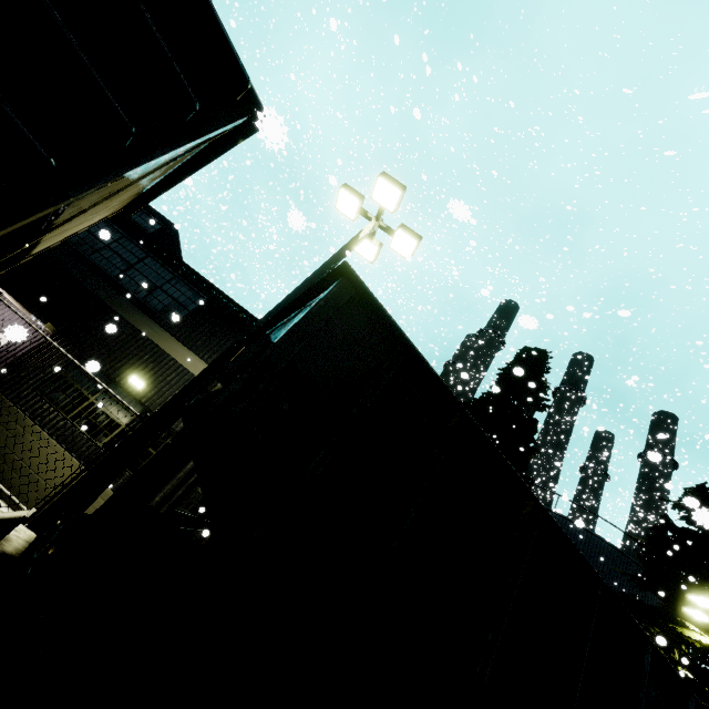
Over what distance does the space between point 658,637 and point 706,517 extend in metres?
2.52

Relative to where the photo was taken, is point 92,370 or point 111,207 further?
point 92,370

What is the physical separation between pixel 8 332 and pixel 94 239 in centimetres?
1121

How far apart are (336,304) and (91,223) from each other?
10.0 feet

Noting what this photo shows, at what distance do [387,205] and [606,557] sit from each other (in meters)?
21.8

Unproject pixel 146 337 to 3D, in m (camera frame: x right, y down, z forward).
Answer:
(-6.43, -0.53, 10.97)

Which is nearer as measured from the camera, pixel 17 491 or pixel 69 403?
pixel 17 491

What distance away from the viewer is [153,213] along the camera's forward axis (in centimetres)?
1678

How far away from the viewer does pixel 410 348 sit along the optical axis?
2672 millimetres

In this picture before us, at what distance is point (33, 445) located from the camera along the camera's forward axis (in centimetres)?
903

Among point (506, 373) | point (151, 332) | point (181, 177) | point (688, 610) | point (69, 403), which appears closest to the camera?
point (181, 177)

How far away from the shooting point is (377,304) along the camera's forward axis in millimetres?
2561

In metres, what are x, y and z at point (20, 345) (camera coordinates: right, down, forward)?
(-11.20, -0.32, 11.88)

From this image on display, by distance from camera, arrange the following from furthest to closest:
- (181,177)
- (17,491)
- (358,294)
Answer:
(17,491) → (181,177) → (358,294)

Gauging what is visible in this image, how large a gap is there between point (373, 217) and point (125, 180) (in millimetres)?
7668

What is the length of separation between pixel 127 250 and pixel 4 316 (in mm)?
4718

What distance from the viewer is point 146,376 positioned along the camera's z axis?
1045 cm

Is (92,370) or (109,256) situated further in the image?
(109,256)

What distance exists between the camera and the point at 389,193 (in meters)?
8.16

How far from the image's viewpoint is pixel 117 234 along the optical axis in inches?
493

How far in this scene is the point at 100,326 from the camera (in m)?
10.8

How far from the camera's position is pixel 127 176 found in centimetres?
191

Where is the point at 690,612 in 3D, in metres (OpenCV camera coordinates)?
(12.00, 9.19, 12.65)
